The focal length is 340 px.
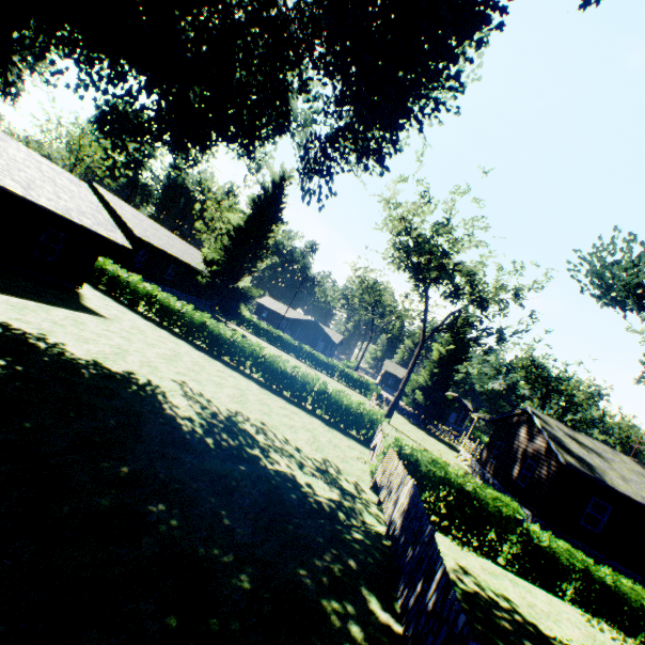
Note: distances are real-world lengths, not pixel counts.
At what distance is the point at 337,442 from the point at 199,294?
95.5ft

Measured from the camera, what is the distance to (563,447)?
19.2m

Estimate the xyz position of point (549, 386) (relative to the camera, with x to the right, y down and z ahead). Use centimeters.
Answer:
(4057, 1146, 6151)

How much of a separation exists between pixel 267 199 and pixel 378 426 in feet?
99.3

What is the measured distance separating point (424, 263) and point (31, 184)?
1163 inches

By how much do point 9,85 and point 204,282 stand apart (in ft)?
73.2

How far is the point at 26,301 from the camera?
13.4 m

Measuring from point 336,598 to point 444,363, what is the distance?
40.9m

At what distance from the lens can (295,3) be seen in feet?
46.5

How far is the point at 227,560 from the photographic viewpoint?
496 centimetres

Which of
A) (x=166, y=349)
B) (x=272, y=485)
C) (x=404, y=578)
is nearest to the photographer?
(x=404, y=578)

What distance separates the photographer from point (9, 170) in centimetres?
1537

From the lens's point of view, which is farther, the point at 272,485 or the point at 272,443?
the point at 272,443

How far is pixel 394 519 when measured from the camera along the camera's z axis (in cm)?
786

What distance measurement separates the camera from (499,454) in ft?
83.8

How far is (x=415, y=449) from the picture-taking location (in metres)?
13.0

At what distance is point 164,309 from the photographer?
2246 cm

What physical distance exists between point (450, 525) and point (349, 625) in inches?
407

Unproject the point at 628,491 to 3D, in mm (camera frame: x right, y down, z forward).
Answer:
(15473, 8592, 17359)

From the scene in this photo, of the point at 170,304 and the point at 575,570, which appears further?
the point at 170,304

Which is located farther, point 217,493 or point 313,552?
point 217,493

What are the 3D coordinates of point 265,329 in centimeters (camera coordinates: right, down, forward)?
(-803, 104, 4773)

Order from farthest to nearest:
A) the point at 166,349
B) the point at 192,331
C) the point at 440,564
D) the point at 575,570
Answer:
1. the point at 192,331
2. the point at 166,349
3. the point at 575,570
4. the point at 440,564
